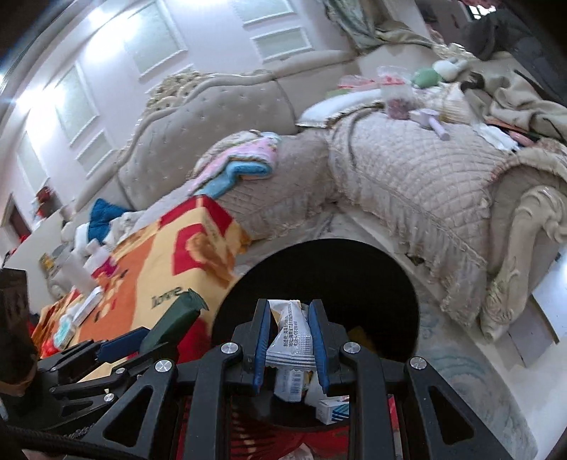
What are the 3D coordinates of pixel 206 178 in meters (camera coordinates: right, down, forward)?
(-0.383, -0.360, 0.986)

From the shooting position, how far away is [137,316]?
0.25 metres

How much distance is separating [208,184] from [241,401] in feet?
3.28

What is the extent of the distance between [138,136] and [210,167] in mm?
997

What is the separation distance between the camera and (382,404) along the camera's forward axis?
4.7cm

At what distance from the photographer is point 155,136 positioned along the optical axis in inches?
49.56

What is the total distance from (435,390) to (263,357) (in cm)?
6.7

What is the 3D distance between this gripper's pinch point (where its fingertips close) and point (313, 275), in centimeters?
14.5

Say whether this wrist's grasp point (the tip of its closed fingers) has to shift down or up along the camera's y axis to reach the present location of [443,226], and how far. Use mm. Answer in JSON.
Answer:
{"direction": "up", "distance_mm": 101}

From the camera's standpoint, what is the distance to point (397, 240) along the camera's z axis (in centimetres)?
77.1

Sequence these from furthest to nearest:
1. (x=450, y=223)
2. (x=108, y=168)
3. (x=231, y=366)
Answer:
1. (x=108, y=168)
2. (x=450, y=223)
3. (x=231, y=366)

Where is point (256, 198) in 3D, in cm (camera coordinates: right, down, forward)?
(-13.6, -26.0, 104.7)

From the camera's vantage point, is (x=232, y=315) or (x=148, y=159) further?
(x=148, y=159)

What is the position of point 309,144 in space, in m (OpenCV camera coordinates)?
(0.133, -0.563, 1.043)

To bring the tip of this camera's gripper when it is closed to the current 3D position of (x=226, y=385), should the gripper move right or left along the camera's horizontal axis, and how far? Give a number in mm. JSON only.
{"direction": "left", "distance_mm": 21}

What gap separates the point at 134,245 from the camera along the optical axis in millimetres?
509

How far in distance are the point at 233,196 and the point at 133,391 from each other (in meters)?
1.04

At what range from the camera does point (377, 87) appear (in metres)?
1.05

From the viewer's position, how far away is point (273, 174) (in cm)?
100.7

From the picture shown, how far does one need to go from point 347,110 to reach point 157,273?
48.66 inches

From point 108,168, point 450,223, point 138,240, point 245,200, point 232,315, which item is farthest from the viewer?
point 108,168

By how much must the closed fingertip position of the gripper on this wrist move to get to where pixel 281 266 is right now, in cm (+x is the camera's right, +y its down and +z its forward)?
(-0.4, -1.9, 13.7)

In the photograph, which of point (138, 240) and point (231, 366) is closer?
point (231, 366)

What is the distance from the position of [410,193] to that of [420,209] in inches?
2.32

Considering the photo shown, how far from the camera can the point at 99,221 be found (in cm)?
140.6

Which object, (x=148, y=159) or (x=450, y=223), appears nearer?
(x=450, y=223)

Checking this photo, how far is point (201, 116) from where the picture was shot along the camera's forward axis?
1254mm
